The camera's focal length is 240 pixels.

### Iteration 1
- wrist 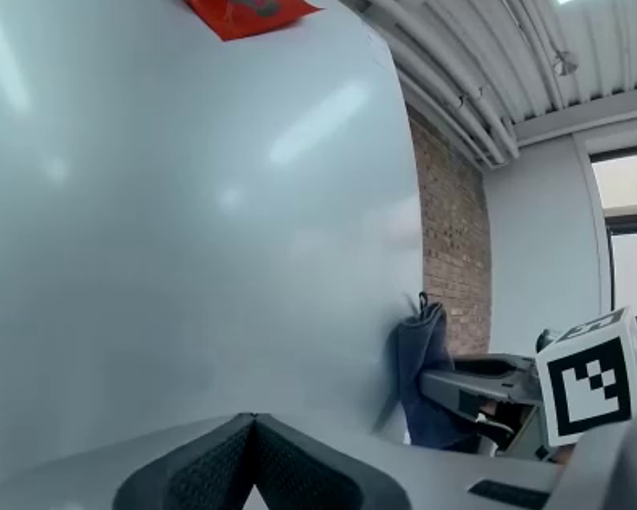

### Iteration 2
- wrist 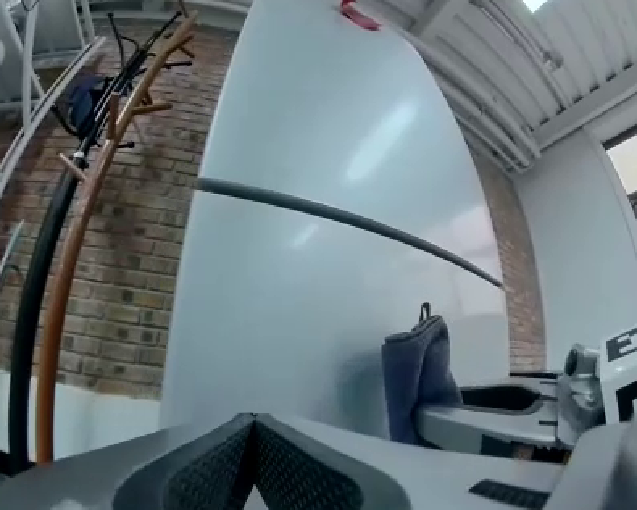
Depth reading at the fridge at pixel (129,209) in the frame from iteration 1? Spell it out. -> eleven centimetres

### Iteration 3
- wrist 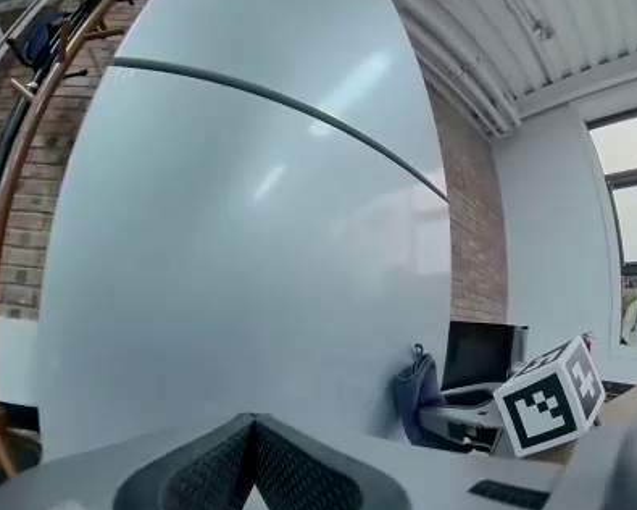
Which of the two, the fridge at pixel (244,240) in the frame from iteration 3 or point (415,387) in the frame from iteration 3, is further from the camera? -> point (415,387) in the frame from iteration 3
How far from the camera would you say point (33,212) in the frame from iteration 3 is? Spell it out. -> forty-three centimetres

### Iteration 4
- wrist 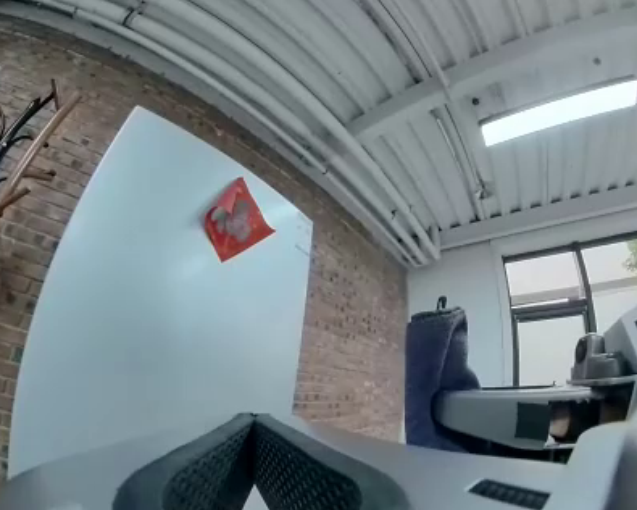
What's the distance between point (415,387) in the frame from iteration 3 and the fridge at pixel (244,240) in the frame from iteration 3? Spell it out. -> twenty-six centimetres
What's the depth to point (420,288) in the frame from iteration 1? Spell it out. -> twenty-nine centimetres
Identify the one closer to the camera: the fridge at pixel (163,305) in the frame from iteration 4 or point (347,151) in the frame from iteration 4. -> the fridge at pixel (163,305) in the frame from iteration 4
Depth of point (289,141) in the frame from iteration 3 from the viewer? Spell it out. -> twenty-three centimetres
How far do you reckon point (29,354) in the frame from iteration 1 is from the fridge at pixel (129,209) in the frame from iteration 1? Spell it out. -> ten centimetres
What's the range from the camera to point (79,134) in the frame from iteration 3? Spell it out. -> thirteen centimetres
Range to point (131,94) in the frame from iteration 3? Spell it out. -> fifteen centimetres
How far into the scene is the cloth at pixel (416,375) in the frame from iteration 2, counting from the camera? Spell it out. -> sixteen centimetres
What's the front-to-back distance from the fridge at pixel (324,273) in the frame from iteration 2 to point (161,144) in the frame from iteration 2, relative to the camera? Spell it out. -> sixty centimetres
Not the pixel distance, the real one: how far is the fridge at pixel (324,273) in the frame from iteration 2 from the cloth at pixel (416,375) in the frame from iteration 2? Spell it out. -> eleven centimetres
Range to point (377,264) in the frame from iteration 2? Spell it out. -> twenty-five centimetres
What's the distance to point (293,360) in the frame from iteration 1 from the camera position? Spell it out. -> sixteen centimetres
